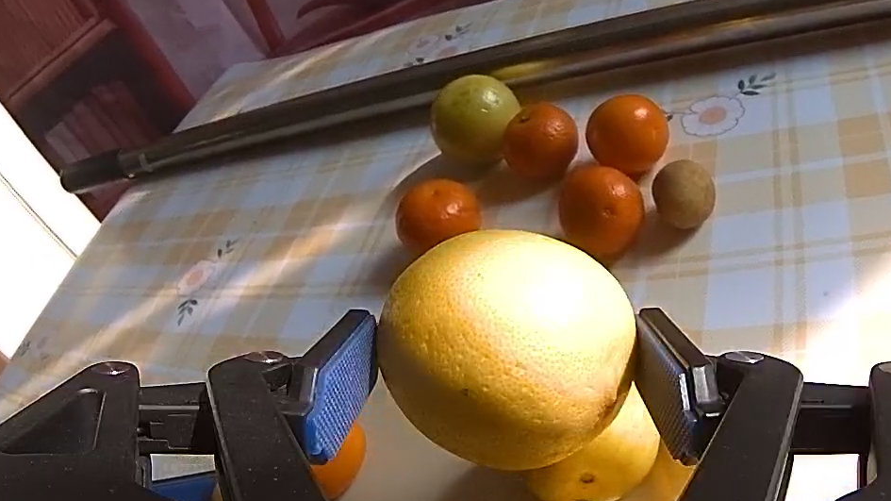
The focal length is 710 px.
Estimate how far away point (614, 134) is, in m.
0.31
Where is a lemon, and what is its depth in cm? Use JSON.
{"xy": [507, 349], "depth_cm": 12.1}
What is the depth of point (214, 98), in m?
0.66
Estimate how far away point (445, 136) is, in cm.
36.2
